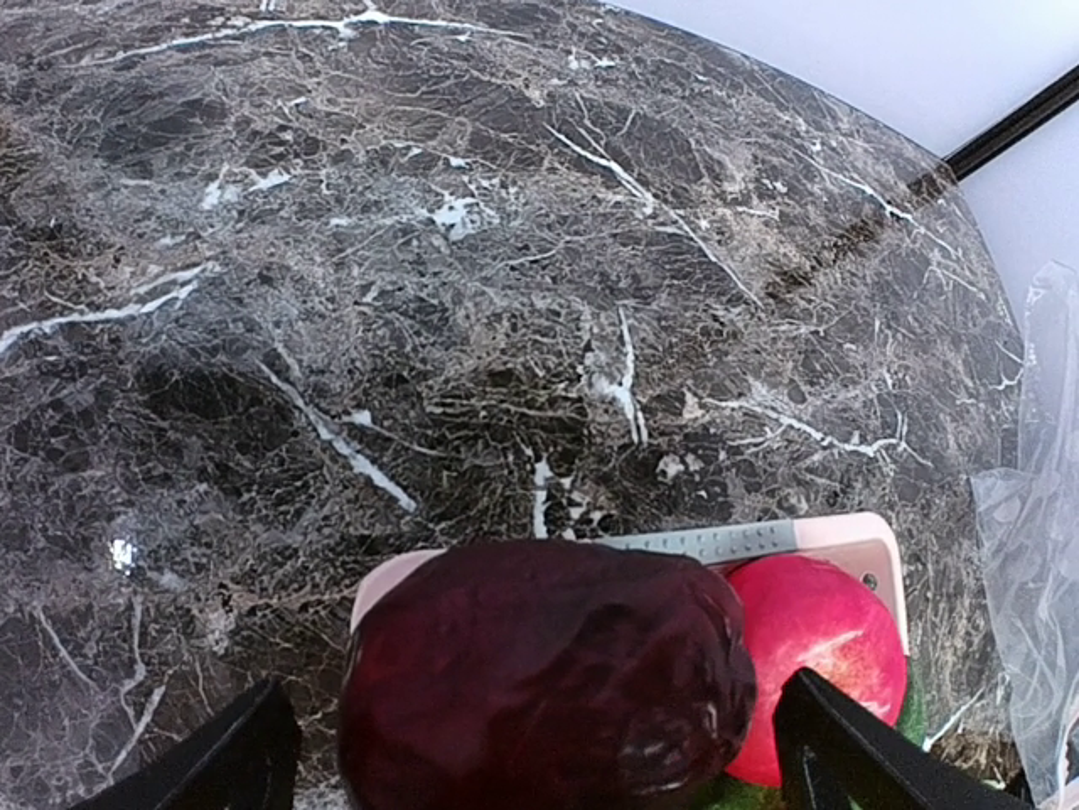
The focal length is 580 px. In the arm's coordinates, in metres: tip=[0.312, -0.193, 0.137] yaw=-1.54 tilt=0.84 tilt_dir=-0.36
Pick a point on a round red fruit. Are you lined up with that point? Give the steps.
Round red fruit: at (818, 650)
Going straight down, the gripper lands at: (538, 714)
Offset right in the image ≈ 0.086 m
Offset up in the image ≈ 0.002 m
Image right, in the arm's axes = (cos(yaw), sin(yaw)) = (cos(-1.54), sin(-1.54)) = (0.031, -1.000)
Image up, in the arm's axes = (-sin(yaw), cos(yaw)) = (1.000, 0.031)
Move = offset right × image right + offset up × image up = 0.086 × (0.031, -1.000) + 0.002 × (1.000, 0.031) = (0.005, -0.086) m
Goal = tip + move = (0.312, -0.193) + (0.005, -0.086) = (0.317, -0.279) m
Length of the move = √(0.005² + (-0.086)²) = 0.086 m
Lined up (within 0.02 m)? 0.086 ≥ 0.02, so no
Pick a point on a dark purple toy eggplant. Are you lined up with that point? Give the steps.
Dark purple toy eggplant: at (548, 675)
Going straight down, the gripper lands at: (538, 714)
Offset right in the image ≈ -0.003 m
Offset up in the image ≈ 0.008 m
Image right, in the arm's axes = (cos(yaw), sin(yaw)) = (cos(-1.54), sin(-1.54)) = (0.031, -1.000)
Image up, in the arm's axes = (-sin(yaw), cos(yaw)) = (1.000, 0.031)
Move = offset right × image right + offset up × image up = -0.003 × (0.031, -1.000) + 0.008 × (1.000, 0.031) = (0.008, 0.003) m
Goal = tip + move = (0.312, -0.193) + (0.008, 0.003) = (0.320, -0.190) m
Length of the move = √(0.008² + 0.003²) = 0.009 m
Lined up (within 0.02 m)? 0.009 < 0.02, so yes
